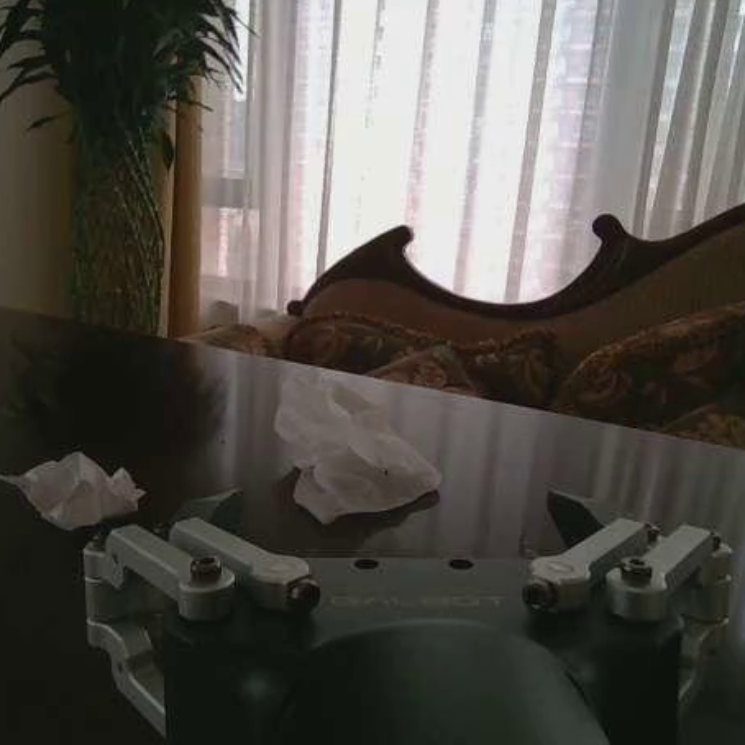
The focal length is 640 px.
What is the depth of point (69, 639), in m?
0.226
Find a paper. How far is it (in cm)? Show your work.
Pixel: (69, 489)
Endpoints: (63, 459), (83, 525)
Size in the image = sqrt((83 - 63)^2 + (525 - 459)^2) = 69 px
True size ≈ 3.1 cm
Distance = focal length * true size / size in the image = 640 * 3.1 / 69 = 28.8 cm
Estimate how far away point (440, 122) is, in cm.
231.6
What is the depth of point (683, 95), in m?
2.017
